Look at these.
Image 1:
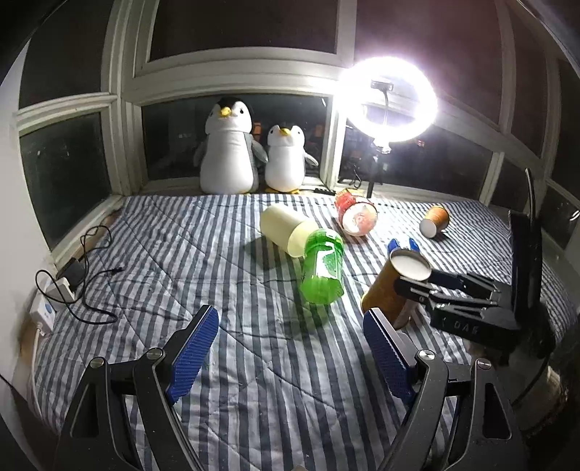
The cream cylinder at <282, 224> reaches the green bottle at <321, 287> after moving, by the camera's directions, 6 centimeters right, 9 centimeters down and 9 centimeters back.
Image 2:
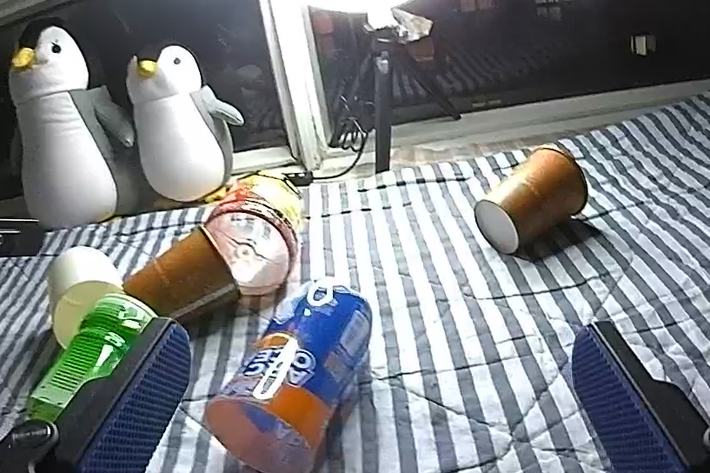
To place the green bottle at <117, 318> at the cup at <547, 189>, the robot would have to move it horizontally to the right in the image.
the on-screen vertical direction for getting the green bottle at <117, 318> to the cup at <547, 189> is up
